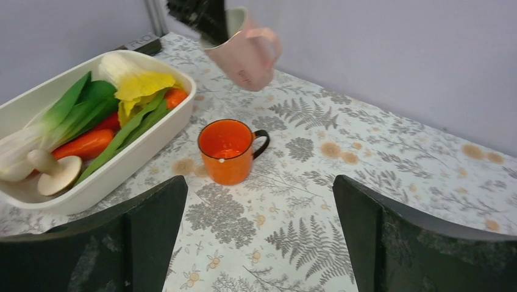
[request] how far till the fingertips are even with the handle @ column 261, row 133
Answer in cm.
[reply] 22.9 cm
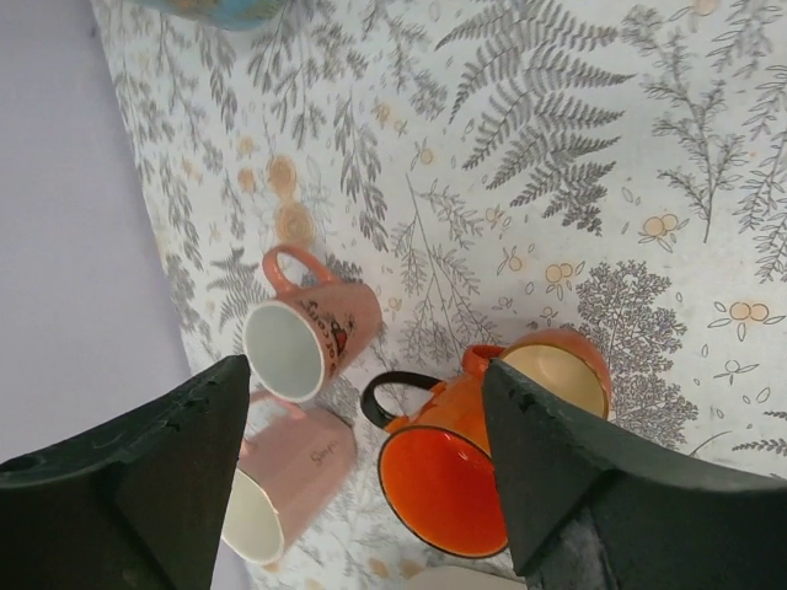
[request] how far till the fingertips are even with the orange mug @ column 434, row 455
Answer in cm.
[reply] 6.8 cm
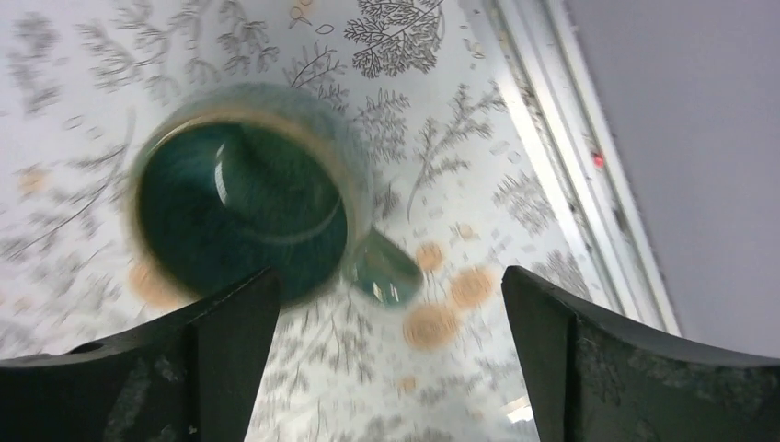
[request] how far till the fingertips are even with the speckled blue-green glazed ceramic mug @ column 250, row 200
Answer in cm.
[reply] 8.2 cm
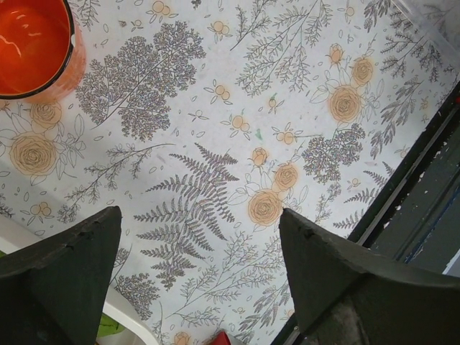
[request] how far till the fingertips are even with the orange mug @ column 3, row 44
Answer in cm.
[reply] 16.9 cm
